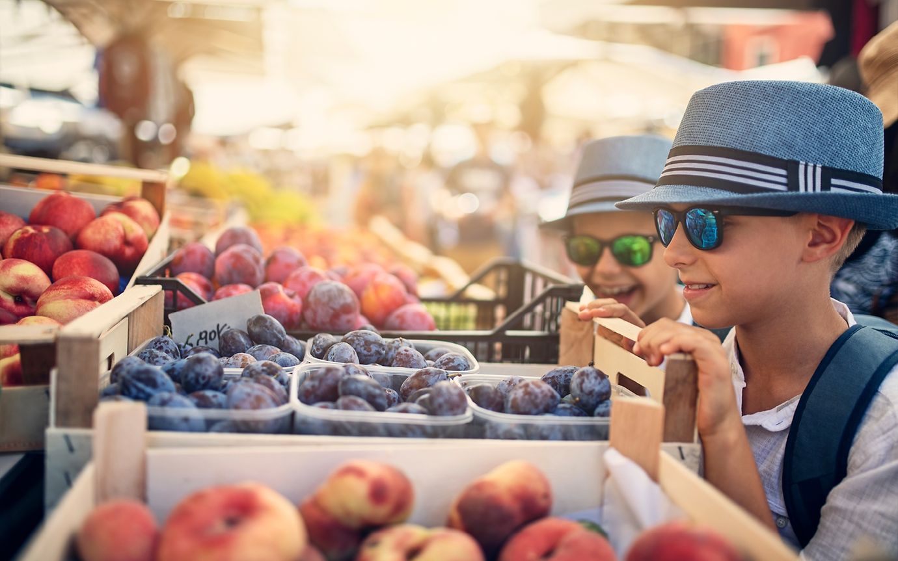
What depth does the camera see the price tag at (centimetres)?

80.8

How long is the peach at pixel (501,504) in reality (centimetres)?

6.5

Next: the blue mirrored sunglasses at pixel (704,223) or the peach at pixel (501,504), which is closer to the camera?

peach

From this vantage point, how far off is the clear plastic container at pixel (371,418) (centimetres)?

59.6

